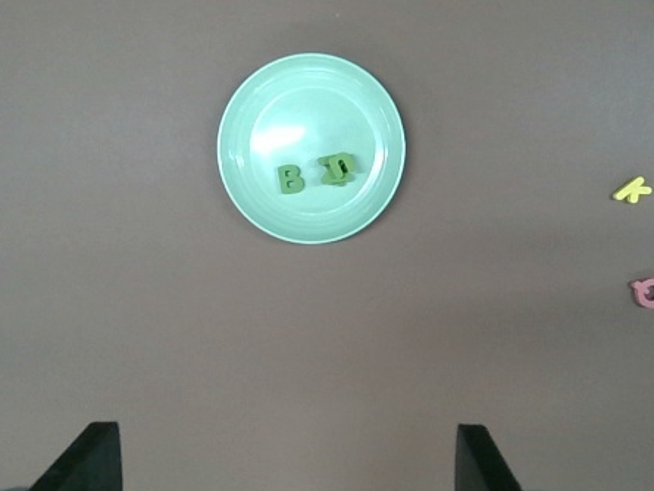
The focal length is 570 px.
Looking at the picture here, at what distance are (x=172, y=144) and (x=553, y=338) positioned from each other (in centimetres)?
47.9

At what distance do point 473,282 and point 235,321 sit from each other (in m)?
0.274

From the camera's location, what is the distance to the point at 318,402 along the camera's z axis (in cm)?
66.5

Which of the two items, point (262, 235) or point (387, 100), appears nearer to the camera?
point (387, 100)

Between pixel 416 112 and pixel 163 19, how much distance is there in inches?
11.59

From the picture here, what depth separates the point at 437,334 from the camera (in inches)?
25.42

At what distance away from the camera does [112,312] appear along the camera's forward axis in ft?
2.185

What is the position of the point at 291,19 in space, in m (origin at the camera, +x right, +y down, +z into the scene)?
(-0.038, -0.243, 0.610)

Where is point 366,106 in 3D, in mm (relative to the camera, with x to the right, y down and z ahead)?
(42, -149, 611)

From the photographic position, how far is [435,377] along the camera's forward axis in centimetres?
65.2

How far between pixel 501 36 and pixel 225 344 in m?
0.457

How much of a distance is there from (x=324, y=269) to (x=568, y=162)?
0.949 feet

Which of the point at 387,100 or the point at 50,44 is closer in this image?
the point at 387,100

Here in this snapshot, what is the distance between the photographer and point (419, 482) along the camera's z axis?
0.670m

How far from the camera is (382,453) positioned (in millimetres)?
668

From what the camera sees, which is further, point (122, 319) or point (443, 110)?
point (122, 319)

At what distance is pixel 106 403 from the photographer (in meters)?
0.682

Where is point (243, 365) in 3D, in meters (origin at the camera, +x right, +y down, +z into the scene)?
(-0.098, 0.139, 0.665)

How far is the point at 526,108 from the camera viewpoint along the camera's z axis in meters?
0.607

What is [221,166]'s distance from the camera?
610mm

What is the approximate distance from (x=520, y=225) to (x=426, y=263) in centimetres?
11.0
